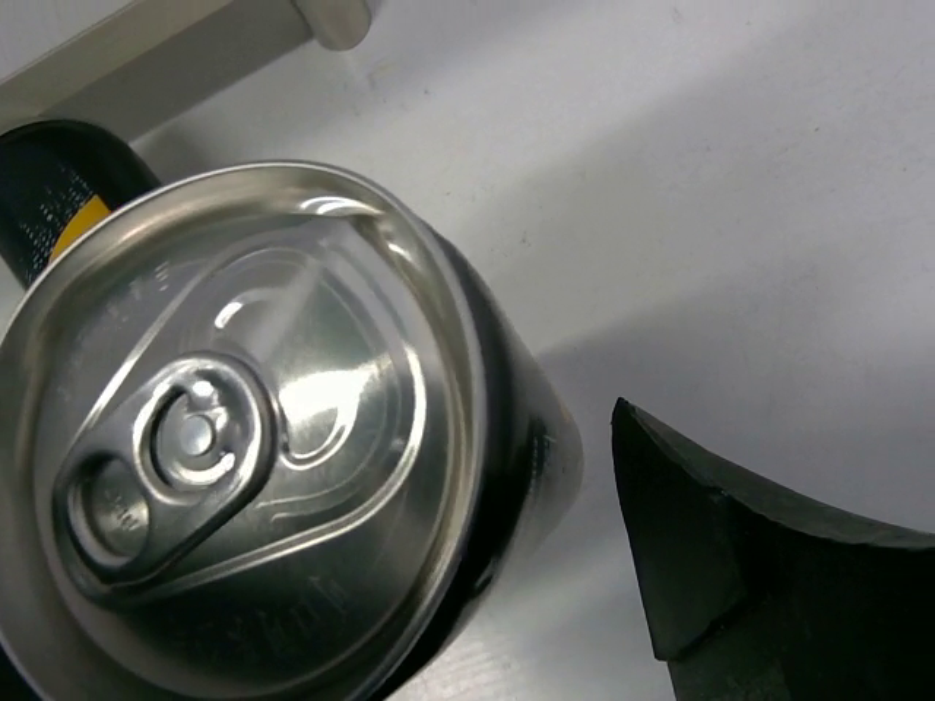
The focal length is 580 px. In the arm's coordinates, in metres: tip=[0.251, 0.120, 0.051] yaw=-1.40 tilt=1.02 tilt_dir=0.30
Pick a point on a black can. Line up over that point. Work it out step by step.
Black can: pixel (250, 440)
Where the gripper would land: (494, 420)
Offset right in the picture ≈ -0.015 m
Offset up in the picture ≈ -0.005 m
Picture right, in the arm's axes = (cos(yaw), sin(yaw)) = (cos(-1.40), sin(-1.40)) = (0.170, -0.985)
Picture up, in the arm's axes = (-sin(yaw), cos(yaw)) = (0.985, 0.170)
Move = offset right * picture right + offset up * picture up = -0.015 * (0.170, -0.985) + (-0.005) * (0.985, 0.170) = (-0.007, 0.014) m
Target = tip + move = (0.251, 0.120) + (-0.007, 0.014) = (0.244, 0.134) m
Length of the move = sqrt((-0.007)^2 + 0.014^2) = 0.016 m
Already lined up (within 0.02 m)? 0.016 < 0.02, so yes
